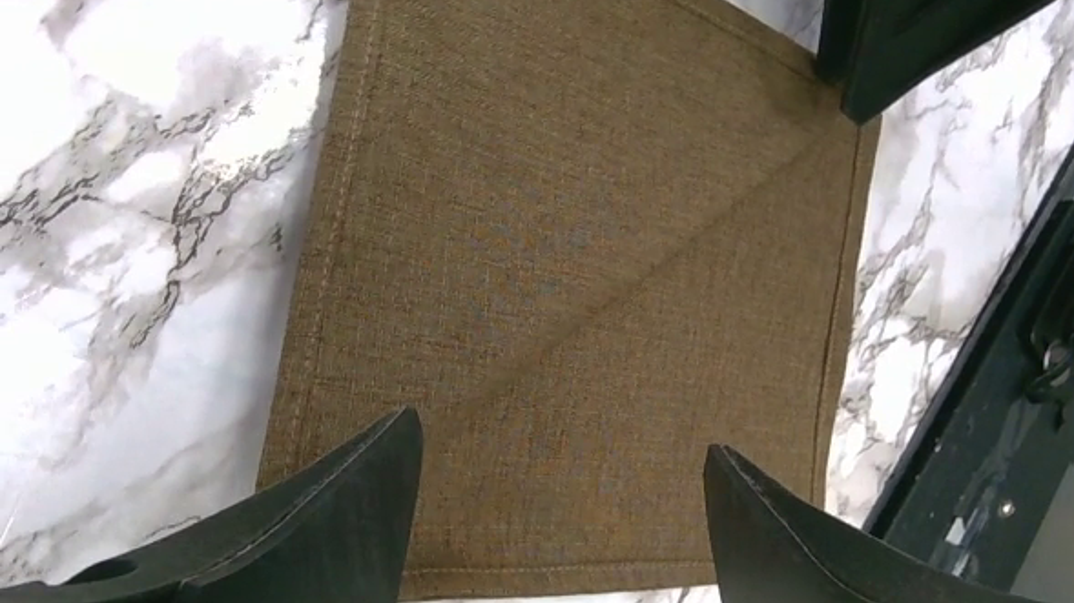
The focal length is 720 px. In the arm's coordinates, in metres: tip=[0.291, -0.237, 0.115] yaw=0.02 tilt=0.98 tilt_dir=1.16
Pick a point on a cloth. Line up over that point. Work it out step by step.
Cloth: pixel (589, 197)
Going straight down, the gripper lands at: (420, 425)
Error right in the picture ≈ 0.064 m
Error up in the picture ≈ 0.079 m
Picture right, in the arm's axes = (cos(yaw), sin(yaw)) = (cos(0.02), sin(0.02)) = (1.000, 0.020)
Picture up, in the arm's axes = (-sin(yaw), cos(yaw)) = (-0.020, 1.000)
Move = error right × picture right + error up × picture up = 0.064 × (1.000, 0.020) + 0.079 × (-0.020, 1.000) = (0.062, 0.080) m
New position = tip + move = (0.291, -0.237) + (0.062, 0.080) = (0.353, -0.157) m
Distance to move = √(0.062² + 0.080²) = 0.101 m
Lined up to begin with (within 0.02 m)? 0.101 ≥ 0.02, so no
